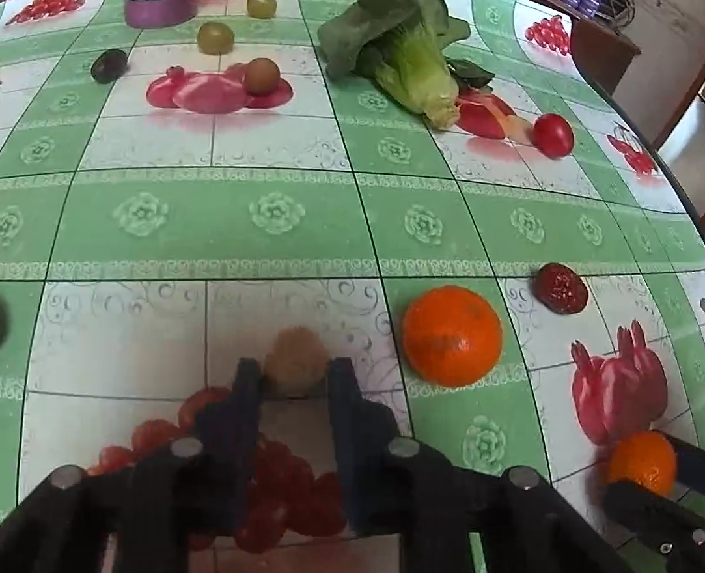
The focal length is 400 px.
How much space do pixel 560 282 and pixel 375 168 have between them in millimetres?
106

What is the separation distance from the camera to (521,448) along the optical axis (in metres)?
0.137

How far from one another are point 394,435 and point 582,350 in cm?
12.9

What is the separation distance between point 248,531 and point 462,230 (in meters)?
0.156

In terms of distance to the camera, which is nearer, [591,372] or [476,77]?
[591,372]

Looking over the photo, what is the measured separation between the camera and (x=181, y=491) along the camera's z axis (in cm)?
6.6

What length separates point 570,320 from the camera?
0.178 metres

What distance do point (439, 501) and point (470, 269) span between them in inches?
4.90

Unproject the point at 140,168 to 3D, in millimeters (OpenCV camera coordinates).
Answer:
(-97, -54, 160)

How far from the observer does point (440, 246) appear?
17.8cm

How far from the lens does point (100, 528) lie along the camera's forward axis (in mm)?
61

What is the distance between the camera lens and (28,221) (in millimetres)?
132

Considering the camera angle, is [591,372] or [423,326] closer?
[423,326]

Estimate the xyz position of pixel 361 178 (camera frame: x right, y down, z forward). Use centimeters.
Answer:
(0.5, -5.2, 18.9)

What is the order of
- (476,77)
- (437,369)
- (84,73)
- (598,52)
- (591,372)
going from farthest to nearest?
(598,52), (476,77), (84,73), (591,372), (437,369)

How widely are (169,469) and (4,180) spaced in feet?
0.581

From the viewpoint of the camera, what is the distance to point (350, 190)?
0.182 metres

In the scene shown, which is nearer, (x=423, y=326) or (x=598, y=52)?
(x=423, y=326)

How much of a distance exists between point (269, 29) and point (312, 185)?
0.181 m

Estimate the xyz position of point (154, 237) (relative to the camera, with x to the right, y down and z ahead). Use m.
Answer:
(-0.078, -0.019, 0.144)

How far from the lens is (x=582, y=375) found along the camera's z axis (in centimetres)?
16.2

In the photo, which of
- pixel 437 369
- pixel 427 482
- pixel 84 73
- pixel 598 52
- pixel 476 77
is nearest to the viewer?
pixel 427 482

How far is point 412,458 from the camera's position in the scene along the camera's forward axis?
79 mm
